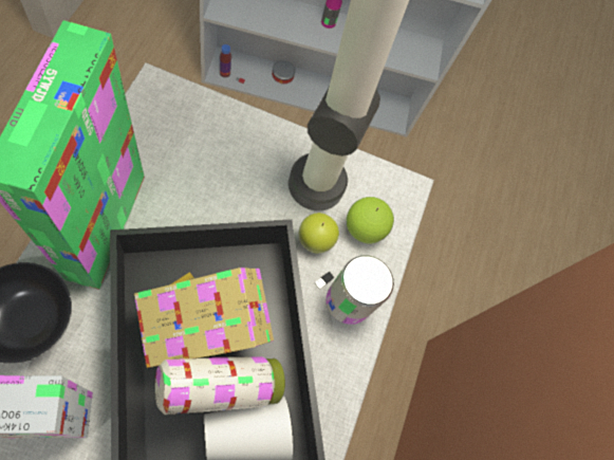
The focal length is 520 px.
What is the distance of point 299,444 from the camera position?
715 millimetres

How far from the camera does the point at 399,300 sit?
5.606 feet

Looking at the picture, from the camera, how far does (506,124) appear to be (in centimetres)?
207.5

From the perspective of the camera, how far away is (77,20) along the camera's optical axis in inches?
76.23

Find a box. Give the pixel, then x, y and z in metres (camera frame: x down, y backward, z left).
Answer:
[204,316], at (0.107, -0.636, 0.127)

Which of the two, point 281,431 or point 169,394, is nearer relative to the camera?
point 169,394

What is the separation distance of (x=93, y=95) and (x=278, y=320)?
0.406 metres

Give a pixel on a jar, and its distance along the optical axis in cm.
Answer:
(218, 384), 60.3 cm

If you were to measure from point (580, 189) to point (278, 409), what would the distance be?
1747 millimetres

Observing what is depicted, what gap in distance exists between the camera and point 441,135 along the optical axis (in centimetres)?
200.2

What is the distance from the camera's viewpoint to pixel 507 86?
2154 mm

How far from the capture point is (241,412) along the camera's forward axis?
65.6cm

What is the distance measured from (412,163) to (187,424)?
1439 mm

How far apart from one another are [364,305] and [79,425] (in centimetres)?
39.6

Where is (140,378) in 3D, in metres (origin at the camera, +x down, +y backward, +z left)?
(0.208, -0.712, 0.235)

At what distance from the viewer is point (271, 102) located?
6.348ft

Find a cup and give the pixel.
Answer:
(249,435)

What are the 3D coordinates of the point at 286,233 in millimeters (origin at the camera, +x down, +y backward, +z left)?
(5, -771, 30)
